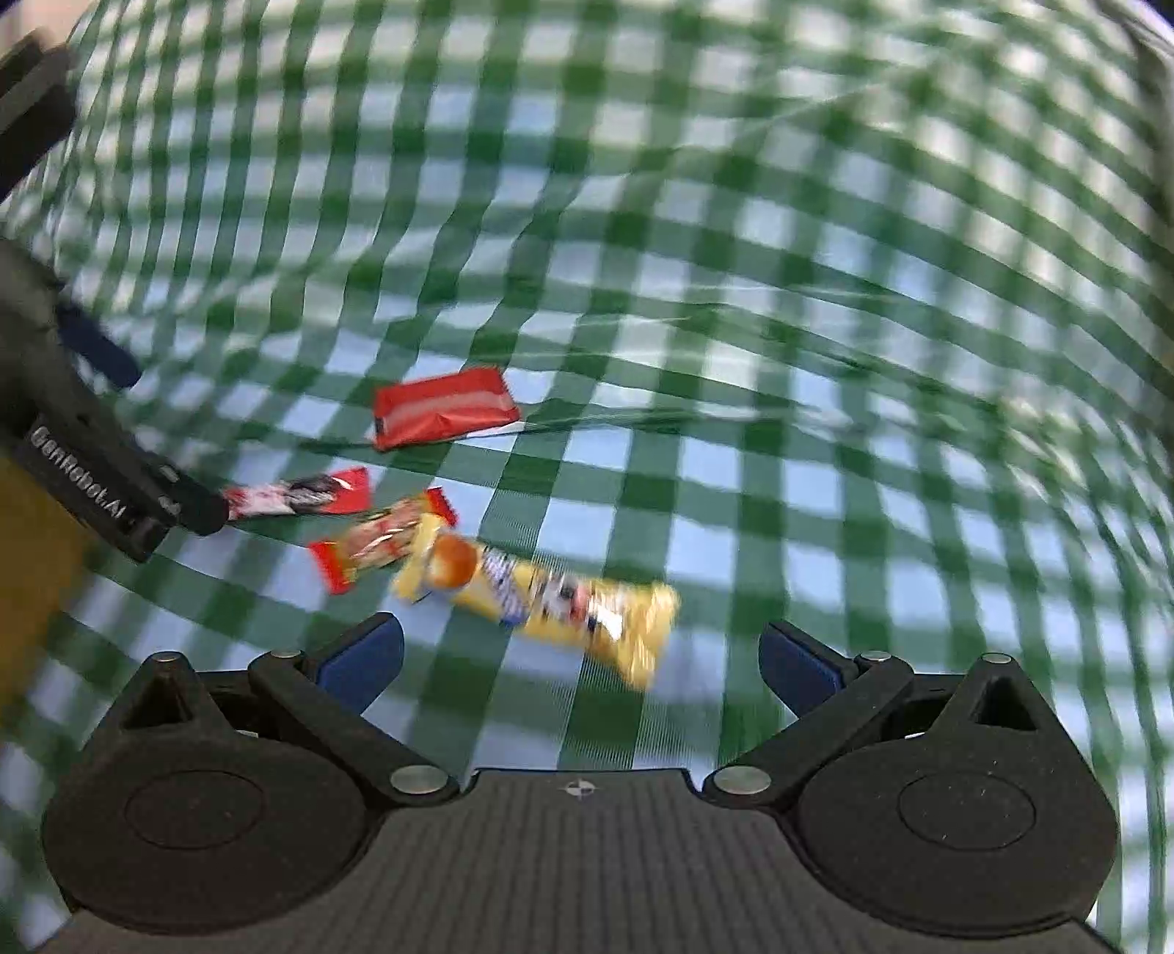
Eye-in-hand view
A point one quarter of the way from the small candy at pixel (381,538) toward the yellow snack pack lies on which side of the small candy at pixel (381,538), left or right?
right
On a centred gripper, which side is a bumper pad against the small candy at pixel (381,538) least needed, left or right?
right
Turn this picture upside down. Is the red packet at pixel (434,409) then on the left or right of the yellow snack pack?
right
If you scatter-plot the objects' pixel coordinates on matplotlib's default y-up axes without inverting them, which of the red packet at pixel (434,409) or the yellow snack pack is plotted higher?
the yellow snack pack
